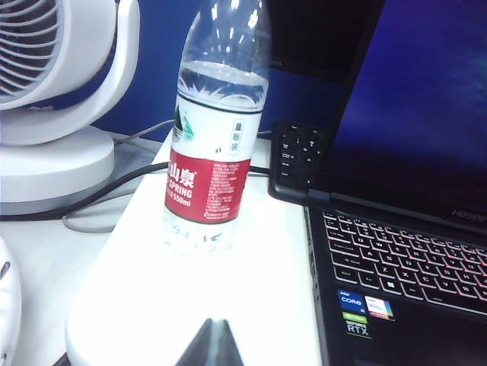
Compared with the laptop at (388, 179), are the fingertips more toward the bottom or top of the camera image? bottom
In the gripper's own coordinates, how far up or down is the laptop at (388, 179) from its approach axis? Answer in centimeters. 9.7 cm down
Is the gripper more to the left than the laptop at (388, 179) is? yes
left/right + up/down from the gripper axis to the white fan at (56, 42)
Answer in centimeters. 15.9 cm left / 4.1 cm up
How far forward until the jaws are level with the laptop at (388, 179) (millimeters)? 265 mm
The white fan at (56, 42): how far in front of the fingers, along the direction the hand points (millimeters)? 253 mm
